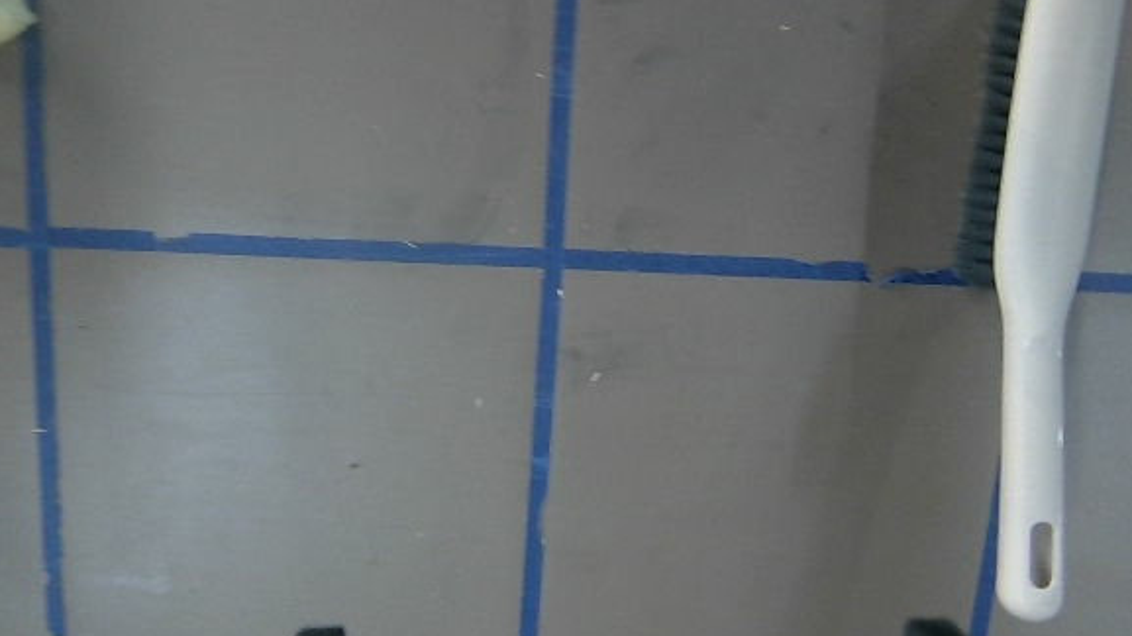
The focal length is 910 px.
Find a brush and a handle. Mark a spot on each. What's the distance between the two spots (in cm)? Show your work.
Brush: pixel (1056, 30), depth ~ 37.3 cm
Handle: pixel (1030, 489), depth ~ 38.5 cm
Gap across the image ~ 19.1 cm
Depth gap = 38.5 - 37.3 = 1.2 cm
Straight-line distance = sqrt(gap across the image**2 + depth gap**2) = sqrt(19.1**2 + 1.2**2) = 19.1 cm
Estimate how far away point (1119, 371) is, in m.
0.453
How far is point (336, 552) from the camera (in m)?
0.465
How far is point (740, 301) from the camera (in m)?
0.443
